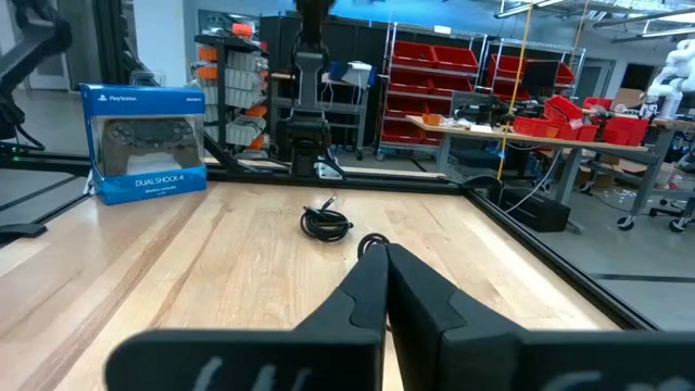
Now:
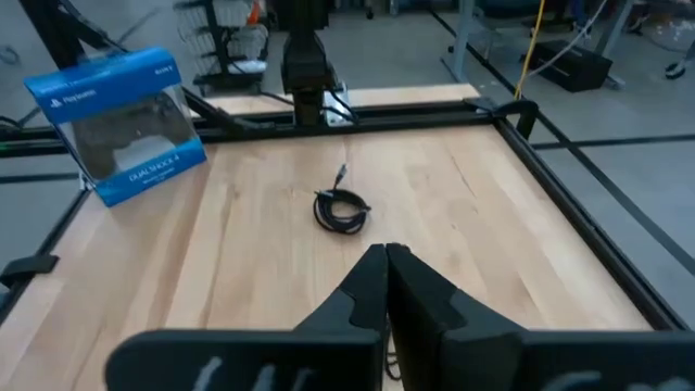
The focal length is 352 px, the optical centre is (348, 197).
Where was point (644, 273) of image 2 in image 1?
out of view
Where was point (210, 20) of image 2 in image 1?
[220, 135]
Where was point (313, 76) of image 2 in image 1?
[313, 128]
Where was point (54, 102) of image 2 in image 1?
[102, 97]
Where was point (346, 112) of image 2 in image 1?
[337, 171]
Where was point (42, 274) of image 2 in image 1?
[27, 238]
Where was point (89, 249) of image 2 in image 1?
[79, 228]
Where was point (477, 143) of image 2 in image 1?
[449, 204]
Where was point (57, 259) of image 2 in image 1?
[45, 230]
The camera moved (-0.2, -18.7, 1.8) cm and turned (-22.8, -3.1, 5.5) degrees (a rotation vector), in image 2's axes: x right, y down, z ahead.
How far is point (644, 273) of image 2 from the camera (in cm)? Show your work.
Same point in image 1: out of view, so can't triangulate
Estimated depth ≈ 137.1 cm
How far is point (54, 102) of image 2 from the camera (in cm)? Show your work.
Same point in image 1: (102, 97)
Lens distortion: small
With the camera's turn undone = (102, 97) rotated by (22.8, 3.1, -5.5) degrees = (66, -45)
Shift in y = -45 - 102 = -147 px
Pixels from centre = -45 - 197 = -242 px
Depth = (focal length * move down - pixels from centre * move ahead) / shift = (352 * (-18.7) - (-242) * 1.8) / (-147) = (-6582.4 - (-435.6)) / (-147) = -6146.8 / (-147) = 41.8 cm
